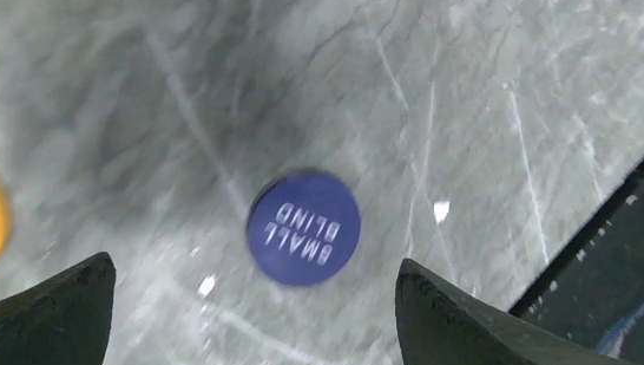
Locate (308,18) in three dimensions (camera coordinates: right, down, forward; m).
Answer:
(-0.005, -0.058, 0.184)

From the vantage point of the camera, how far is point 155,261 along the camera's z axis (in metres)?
0.184

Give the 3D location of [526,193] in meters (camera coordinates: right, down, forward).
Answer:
(0.094, 0.005, 0.246)

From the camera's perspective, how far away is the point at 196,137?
0.179 m

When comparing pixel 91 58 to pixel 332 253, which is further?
pixel 332 253

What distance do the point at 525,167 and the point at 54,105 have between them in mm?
198

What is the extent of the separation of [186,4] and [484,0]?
4.61 inches

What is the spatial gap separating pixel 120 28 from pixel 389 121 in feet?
0.346

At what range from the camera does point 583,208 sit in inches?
10.34

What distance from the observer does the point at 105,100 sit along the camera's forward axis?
0.164 metres

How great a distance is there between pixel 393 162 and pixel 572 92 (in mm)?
93

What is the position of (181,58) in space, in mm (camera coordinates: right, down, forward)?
(-48, -42, 170)

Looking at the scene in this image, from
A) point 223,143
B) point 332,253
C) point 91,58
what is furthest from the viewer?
point 332,253

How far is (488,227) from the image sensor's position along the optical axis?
9.54 inches

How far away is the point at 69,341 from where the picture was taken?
0.356 feet

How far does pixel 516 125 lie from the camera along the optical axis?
233mm

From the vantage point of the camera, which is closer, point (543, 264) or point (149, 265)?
point (149, 265)

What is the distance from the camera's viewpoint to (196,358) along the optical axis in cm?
20.1

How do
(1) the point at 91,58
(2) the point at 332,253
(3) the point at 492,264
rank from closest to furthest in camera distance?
(1) the point at 91,58 → (2) the point at 332,253 → (3) the point at 492,264

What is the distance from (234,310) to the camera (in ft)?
0.663

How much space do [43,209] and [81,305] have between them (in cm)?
6.4

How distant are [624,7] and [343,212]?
0.156 meters

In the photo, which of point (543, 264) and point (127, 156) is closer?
point (127, 156)
